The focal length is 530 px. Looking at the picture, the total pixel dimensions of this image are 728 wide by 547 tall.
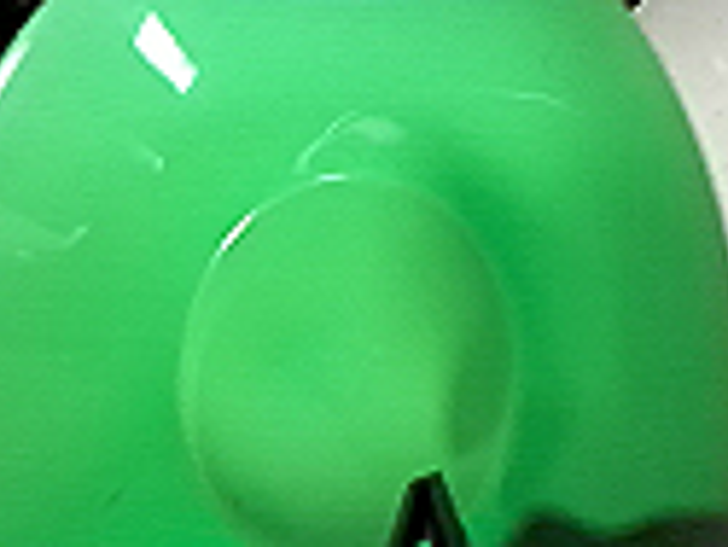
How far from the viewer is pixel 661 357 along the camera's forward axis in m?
0.095

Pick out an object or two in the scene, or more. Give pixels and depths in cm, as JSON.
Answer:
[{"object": "lime green bowl", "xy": [329, 322], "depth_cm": 16.7}]

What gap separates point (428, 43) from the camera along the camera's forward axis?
4.60 inches

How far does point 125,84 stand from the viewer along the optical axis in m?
0.138

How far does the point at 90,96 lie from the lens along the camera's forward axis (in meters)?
0.137

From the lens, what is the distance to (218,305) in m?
0.184

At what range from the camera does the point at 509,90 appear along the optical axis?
112mm

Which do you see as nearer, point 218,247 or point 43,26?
point 43,26

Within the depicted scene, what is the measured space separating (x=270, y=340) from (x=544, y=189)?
0.103m

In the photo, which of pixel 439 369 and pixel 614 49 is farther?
pixel 439 369

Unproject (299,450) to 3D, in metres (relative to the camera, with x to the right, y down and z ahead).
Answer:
(-0.020, 0.057, 0.171)

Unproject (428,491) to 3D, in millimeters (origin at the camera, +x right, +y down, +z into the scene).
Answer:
(13, 45, 108)

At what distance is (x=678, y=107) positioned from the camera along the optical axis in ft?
0.311

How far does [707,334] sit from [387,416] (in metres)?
0.090

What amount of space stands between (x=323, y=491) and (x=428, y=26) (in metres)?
0.134

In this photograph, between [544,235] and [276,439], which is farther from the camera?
[276,439]

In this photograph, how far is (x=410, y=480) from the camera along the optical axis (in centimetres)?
14.4
